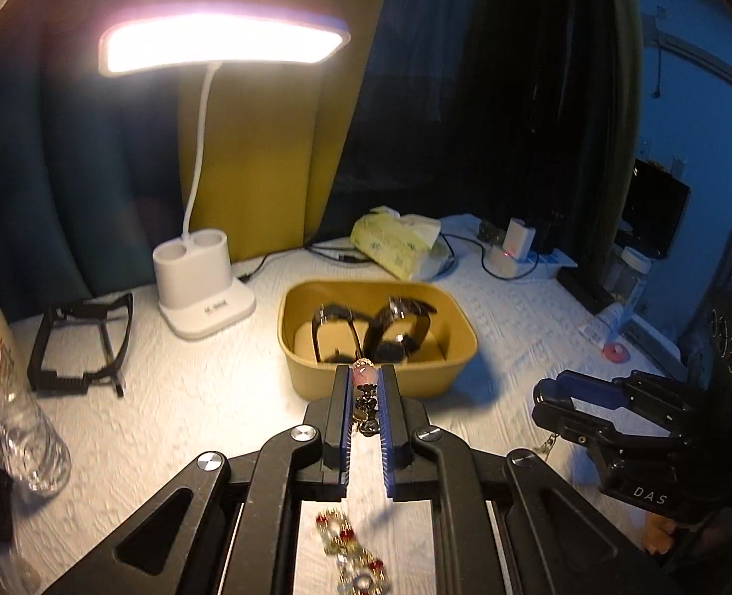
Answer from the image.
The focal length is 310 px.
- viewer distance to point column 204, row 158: 29 cm
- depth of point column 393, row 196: 55 cm
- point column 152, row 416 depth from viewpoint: 19 cm
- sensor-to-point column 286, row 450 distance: 7 cm
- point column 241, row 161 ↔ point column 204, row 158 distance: 5 cm
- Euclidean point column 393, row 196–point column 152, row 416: 51 cm
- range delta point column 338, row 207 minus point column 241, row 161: 18 cm
